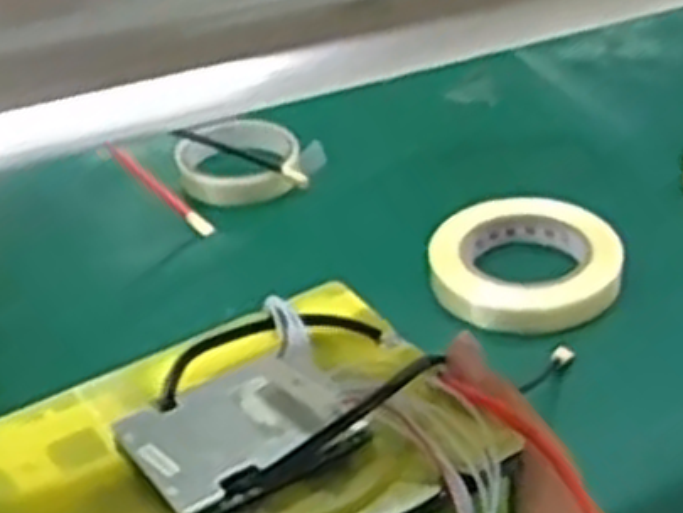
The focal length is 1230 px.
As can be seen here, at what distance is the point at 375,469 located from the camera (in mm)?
467

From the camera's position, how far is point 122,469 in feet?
1.525

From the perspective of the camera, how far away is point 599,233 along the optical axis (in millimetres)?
794

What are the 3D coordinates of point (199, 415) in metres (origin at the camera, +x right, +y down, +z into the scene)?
(-0.052, 0.060, 0.470)

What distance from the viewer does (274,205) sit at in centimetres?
88.1

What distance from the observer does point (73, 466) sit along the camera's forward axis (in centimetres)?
47.1

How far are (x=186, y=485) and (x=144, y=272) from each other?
440 millimetres

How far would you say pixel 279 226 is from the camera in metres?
0.883

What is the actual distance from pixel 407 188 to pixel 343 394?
1.417 feet

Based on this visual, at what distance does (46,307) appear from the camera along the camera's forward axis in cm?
86.2

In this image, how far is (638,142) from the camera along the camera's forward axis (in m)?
0.893

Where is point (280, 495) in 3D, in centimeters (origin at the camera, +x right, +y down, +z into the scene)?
(-2.1, 8.8, 45.2)

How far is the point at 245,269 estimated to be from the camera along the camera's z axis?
877 mm

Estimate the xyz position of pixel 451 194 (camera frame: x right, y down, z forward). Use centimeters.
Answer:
(8.0, -4.4, 88.3)
